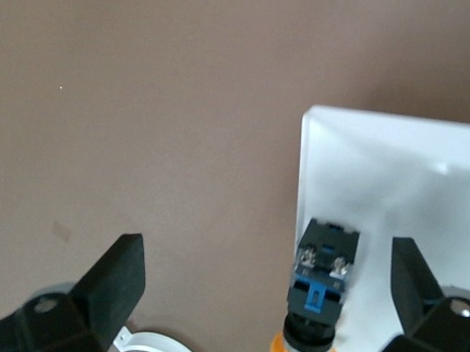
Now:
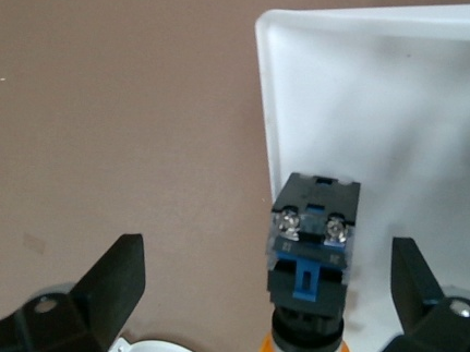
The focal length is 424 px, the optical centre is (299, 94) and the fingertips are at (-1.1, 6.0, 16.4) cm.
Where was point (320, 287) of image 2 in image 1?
[323, 303]
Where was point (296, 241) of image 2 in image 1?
[312, 268]
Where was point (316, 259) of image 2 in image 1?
[324, 284]
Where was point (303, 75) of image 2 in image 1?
[332, 153]
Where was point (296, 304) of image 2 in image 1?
[305, 313]
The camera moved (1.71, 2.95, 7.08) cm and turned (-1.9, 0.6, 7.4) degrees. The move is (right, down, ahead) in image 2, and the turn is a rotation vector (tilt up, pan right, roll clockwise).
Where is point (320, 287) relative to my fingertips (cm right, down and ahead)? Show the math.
In image 1: (323, 303)
Lens distortion: small
Without the rotation = (323, 303) rotated by (1.9, -0.6, -7.4) degrees = (344, 281)
Shift in x = 344 − 320 = 24 px
Pixels from centre = 344 − 299 = 45 px
Depth = (focal length × move right − pixels from centre × move ahead) / shift = (424 × 1.71 − 45 × 7.08) / 24 = (725.04 − 318.6) / 24 = 406.44 / 24 = 16.9 cm
Right of the camera = (x − centre x) × depth / focal length = (320 − 299) × 16.9 / 424 = 0.8 cm
Down from the camera = (y − centre y) × depth / focal length = (287 − 94) × 16.9 / 424 = 7.7 cm
Offset = (right, down, depth) − fingertips = (0.8, 7.7, 16.9) − (-1.1, 6.0, 16.4) = (1.9, 1.7, 0.5) cm
Between the fingers? no
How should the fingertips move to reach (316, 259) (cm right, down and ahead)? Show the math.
In image 1: (324, 284)
Lens distortion: small
Without the rotation = (324, 284) rotated by (1.9, -0.6, -7.4) degrees = (342, 263)
Shift in x = 342 − 316 = 26 px
Pixels from centre = 342 − 299 = 43 px
Depth = (focal length × move right − pixels from centre × move ahead) / shift = (424 × 1.71 − 43 × 7.08) / 26 = (725.04 − 304.44) / 26 = 420.6 / 26 = 16.2 cm
Right of the camera = (x − centre x) × depth / focal length = (316 − 299) × 16.2 / 424 = 0.6 cm
Down from the camera = (y − centre y) × depth / focal length = (259 − 94) × 16.2 / 424 = 6.3 cm
Offset = (right, down, depth) − fingertips = (0.6, 6.3, 16.2) − (-1.1, 6.0, 16.4) = (1.7, 0.3, -0.2) cm
Between the fingers? yes
